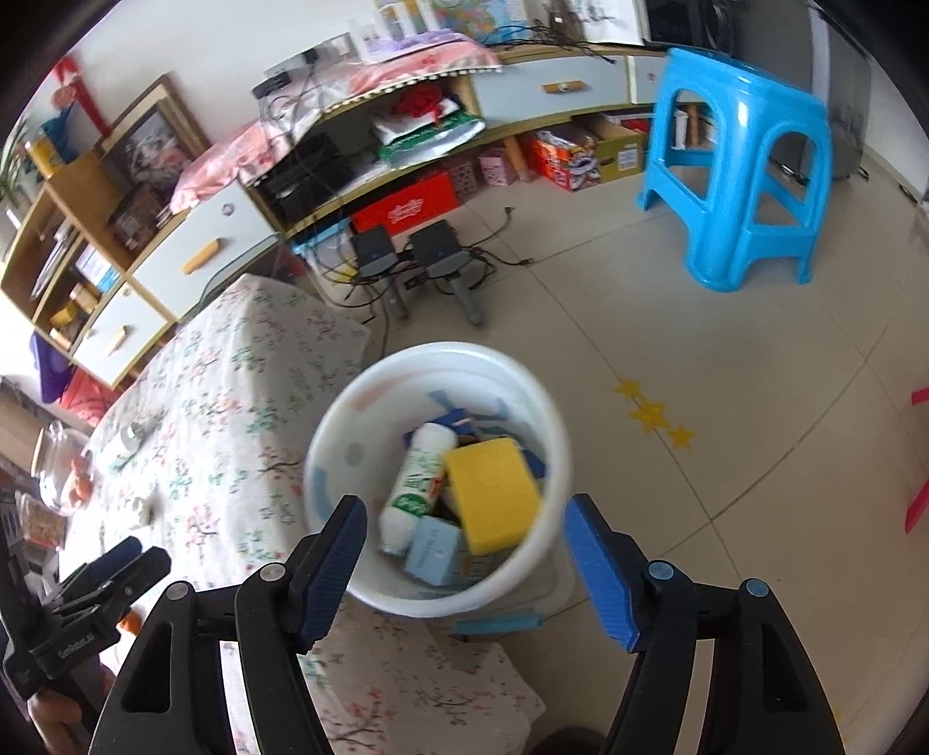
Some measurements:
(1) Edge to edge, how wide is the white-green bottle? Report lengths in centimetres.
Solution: roughly 3.8 centimetres
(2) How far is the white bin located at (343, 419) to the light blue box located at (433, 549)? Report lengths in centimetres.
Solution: roughly 12.3 centimetres
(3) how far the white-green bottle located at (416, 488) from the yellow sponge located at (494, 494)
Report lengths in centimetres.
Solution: roughly 6.5 centimetres
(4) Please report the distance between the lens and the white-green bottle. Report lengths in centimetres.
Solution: roughly 28.3 centimetres
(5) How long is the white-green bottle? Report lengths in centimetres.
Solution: roughly 11.8 centimetres
